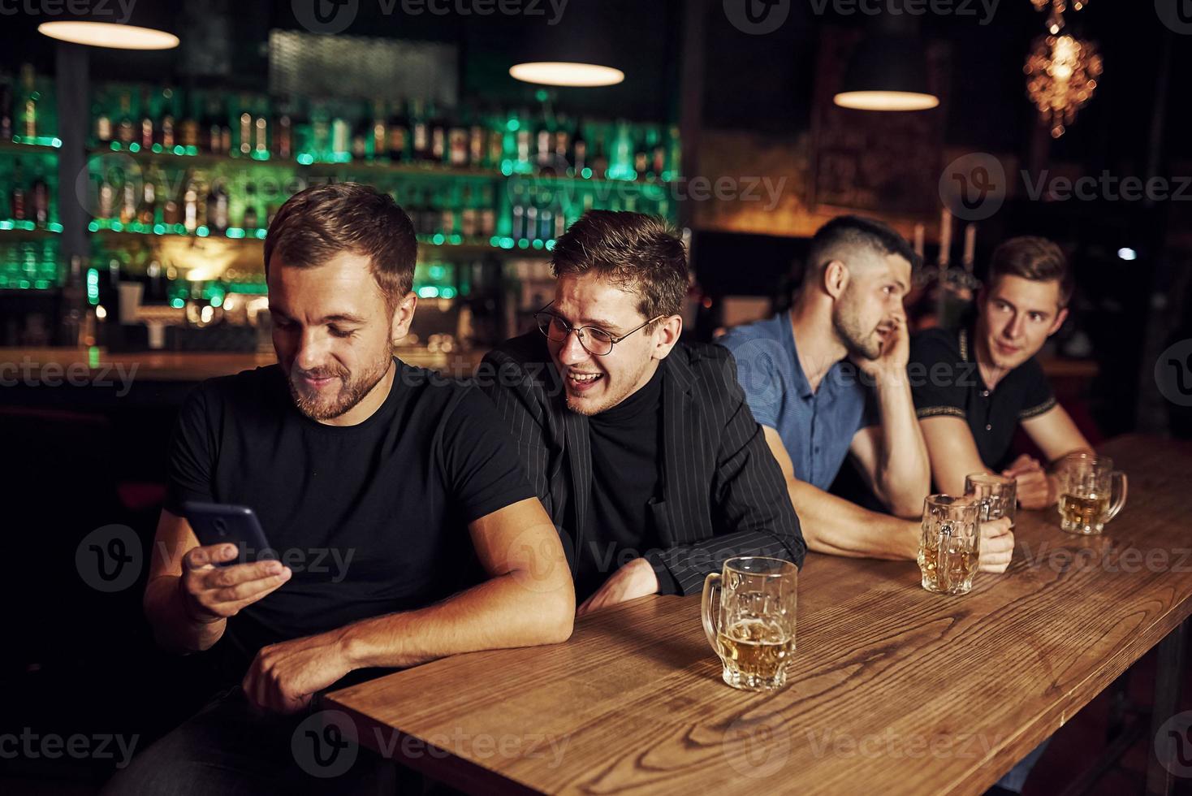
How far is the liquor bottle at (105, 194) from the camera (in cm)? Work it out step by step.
Edge pixels: (106, 174), (106, 218)
True size ≈ 21.4 cm
Size in the image = 218 − 174 = 44 px
Focal length ≈ 1060 px
Depth = focal length × true size ÷ size in the image = 1060 × 21.4 ÷ 44 = 515.5 cm
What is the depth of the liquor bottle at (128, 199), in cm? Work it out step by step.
Edge pixels: (127, 180), (127, 223)
True size ≈ 21.0 cm
Size in the image = 223 − 180 = 43 px
Depth = focal length × true size ÷ size in the image = 1060 × 21.0 ÷ 43 = 517.7 cm
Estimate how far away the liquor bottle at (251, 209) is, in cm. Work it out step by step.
Edge pixels: (250, 182), (250, 230)
True size ≈ 24.5 cm
Size in the image = 230 − 182 = 48 px
Depth = focal length × true size ÷ size in the image = 1060 × 24.5 ÷ 48 = 541.0 cm
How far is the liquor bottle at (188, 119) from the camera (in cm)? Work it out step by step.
Edge pixels: (191, 91), (188, 146)
True size ≈ 27.1 cm
Size in the image = √((191 − 188)² + (146 − 91)²) = 55 px
Depth = focal length × true size ÷ size in the image = 1060 × 27.1 ÷ 55 = 522.3 cm
